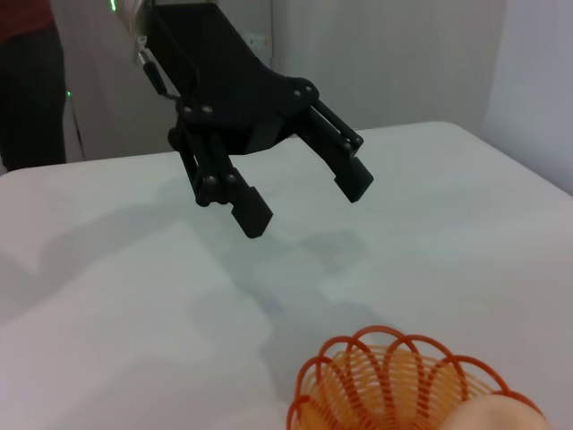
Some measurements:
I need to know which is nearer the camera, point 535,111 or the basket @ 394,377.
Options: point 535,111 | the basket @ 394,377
the basket @ 394,377
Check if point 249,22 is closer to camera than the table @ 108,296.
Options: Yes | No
No
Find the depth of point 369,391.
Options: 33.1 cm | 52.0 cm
33.1 cm
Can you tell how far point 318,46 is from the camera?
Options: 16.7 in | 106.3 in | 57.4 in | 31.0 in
57.4 in
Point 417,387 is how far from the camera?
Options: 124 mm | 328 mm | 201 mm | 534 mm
328 mm
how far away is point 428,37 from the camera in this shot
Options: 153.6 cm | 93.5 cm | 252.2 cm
93.5 cm
